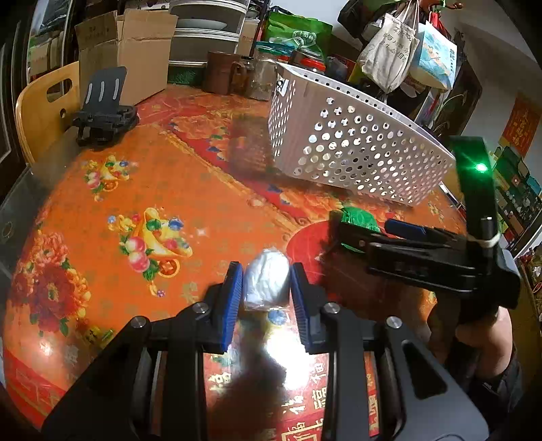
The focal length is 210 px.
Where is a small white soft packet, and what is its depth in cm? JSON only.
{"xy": [267, 283], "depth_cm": 11.3}
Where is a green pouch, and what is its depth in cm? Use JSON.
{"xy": [359, 219], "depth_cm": 21.2}
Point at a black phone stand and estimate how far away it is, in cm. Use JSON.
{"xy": [102, 112], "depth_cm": 18.8}
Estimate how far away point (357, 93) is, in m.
0.33
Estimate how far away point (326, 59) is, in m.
0.94
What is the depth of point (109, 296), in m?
0.11
